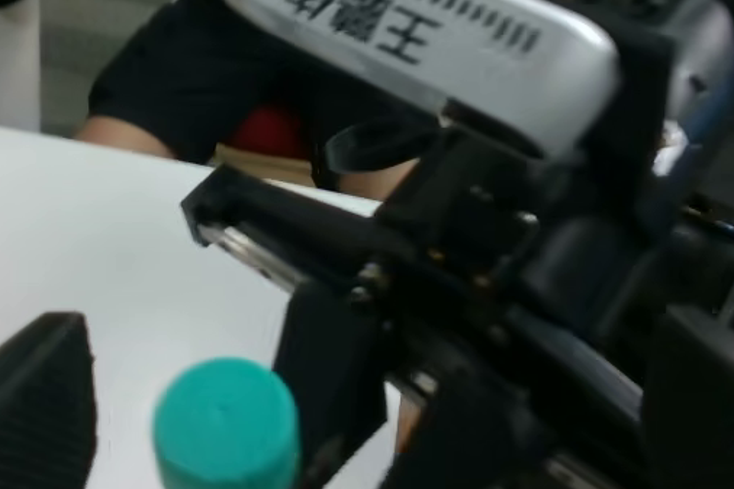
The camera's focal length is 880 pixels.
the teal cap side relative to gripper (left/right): Left.
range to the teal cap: 0.116 metres.
